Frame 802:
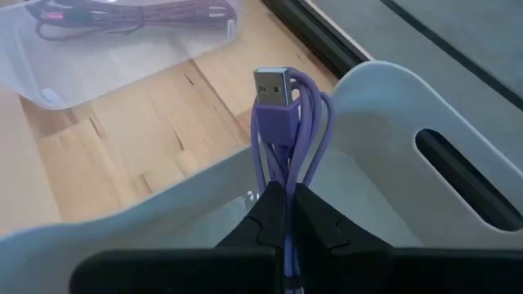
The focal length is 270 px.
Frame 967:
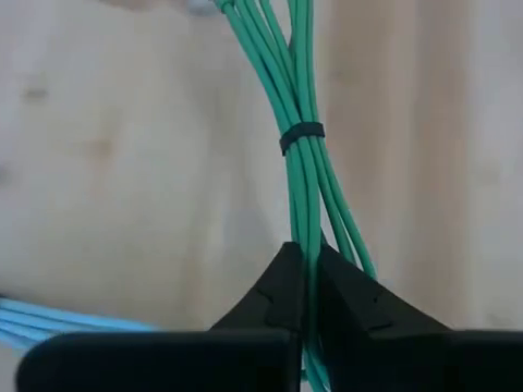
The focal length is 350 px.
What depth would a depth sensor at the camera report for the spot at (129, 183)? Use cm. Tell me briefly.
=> Somewhere near 14.8 cm.
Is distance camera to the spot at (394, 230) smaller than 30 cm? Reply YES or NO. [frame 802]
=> YES
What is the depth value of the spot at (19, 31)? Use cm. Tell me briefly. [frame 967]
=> About 15.4 cm from the camera.
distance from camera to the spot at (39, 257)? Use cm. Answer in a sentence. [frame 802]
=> It's roughly 10.0 cm from the lens.
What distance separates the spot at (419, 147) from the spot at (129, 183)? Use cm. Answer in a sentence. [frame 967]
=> It comes to 14.0 cm.
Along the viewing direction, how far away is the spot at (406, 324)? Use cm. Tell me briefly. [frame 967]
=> 5.9 cm.
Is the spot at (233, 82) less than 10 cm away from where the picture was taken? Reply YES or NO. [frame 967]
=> NO
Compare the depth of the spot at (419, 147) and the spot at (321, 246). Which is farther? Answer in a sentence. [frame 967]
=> The spot at (419, 147) is farther.
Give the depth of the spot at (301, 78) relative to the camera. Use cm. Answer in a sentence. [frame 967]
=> Its depth is about 10.6 cm.
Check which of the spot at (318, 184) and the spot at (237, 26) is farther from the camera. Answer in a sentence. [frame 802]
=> The spot at (237, 26), it's more distant.
